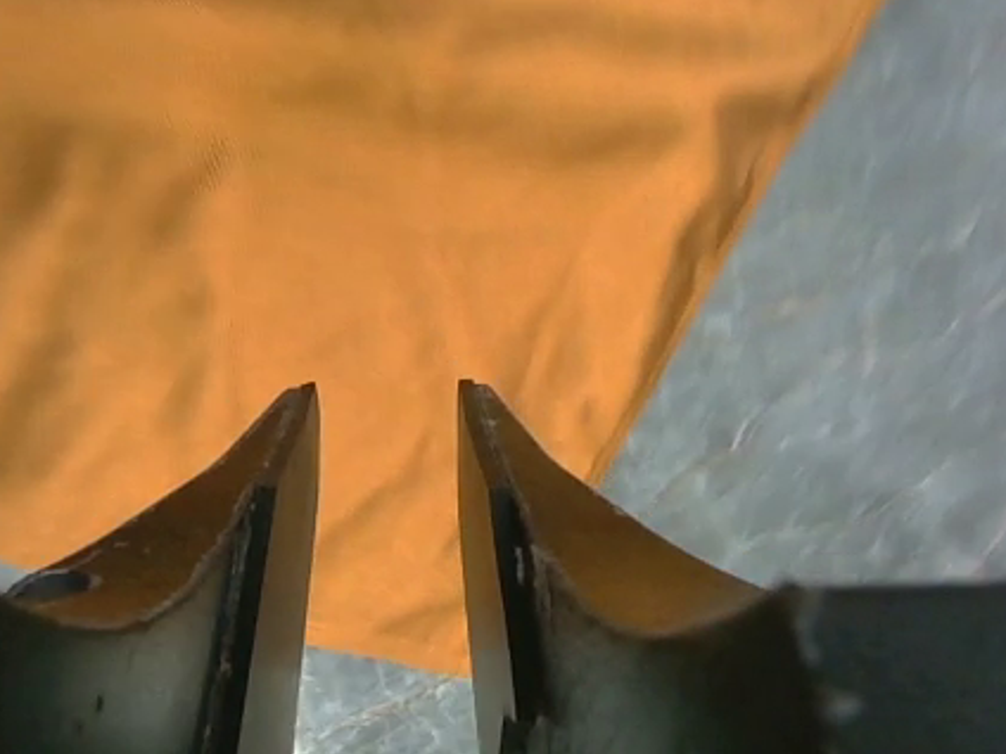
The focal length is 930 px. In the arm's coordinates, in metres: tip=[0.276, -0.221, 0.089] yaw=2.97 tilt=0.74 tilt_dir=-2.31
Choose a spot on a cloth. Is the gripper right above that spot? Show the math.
Cloth: at (105, 81)
Spot straight below the gripper: (231, 283)
Offset right in the image ~ -0.026 m
Offset up in the image ~ 0.048 m
Image right, in the arm's axes = (cos(yaw), sin(yaw)) = (cos(2.97), sin(2.97)) = (-0.985, 0.171)
Image up, in the arm's axes = (-sin(yaw), cos(yaw)) = (-0.171, -0.985)
Move = offset right * image right + offset up * image up = -0.026 * (-0.985, 0.171) + 0.048 * (-0.171, -0.985) = (0.017, -0.052) m
Goal = tip + move = (0.276, -0.221) + (0.017, -0.052) = (0.293, -0.273) m
Distance to move = sqrt(0.017**2 + (-0.052)**2) = 0.055 m
Lined up (within 0.02 m)? 0.055 >= 0.02, so no
